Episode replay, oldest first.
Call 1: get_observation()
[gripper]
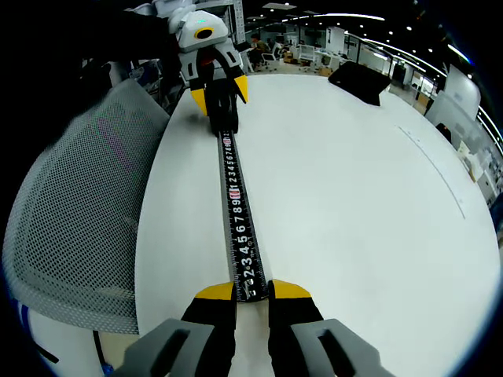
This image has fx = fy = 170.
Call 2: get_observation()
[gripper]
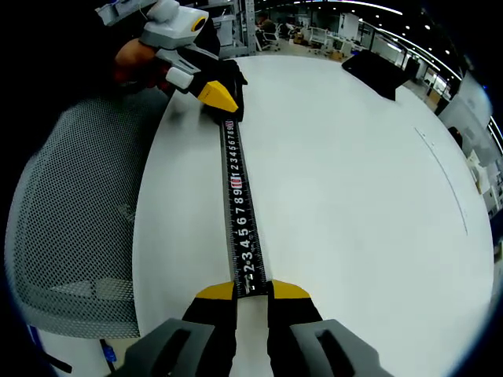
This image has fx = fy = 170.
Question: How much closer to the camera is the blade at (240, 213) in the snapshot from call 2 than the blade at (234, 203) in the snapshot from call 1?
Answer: 2.5 centimeters.

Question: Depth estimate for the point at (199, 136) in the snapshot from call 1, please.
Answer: Approx. 25.1 centimeters.

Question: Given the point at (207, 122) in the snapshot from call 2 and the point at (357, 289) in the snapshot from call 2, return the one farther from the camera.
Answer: The point at (207, 122) in the snapshot from call 2.

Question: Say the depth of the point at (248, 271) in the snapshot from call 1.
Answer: Approx. 12.0 centimeters.

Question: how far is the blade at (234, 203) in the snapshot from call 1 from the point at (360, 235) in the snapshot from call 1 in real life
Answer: Approx. 13.4 centimeters.

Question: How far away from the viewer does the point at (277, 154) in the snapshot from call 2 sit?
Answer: Approx. 18.4 centimeters.

